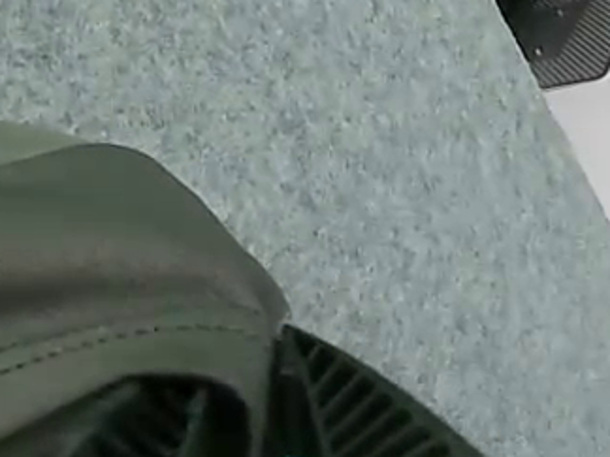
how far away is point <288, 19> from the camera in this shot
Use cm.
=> 35.4 cm, roughly.
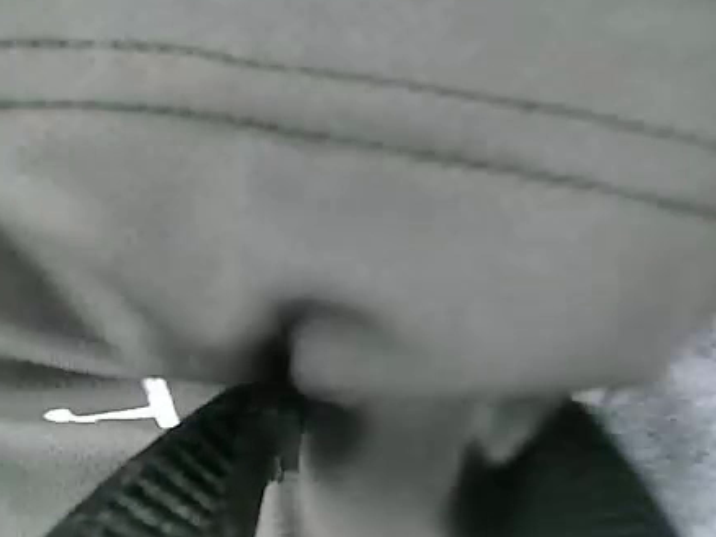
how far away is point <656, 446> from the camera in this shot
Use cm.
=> 12.2 cm, roughly.
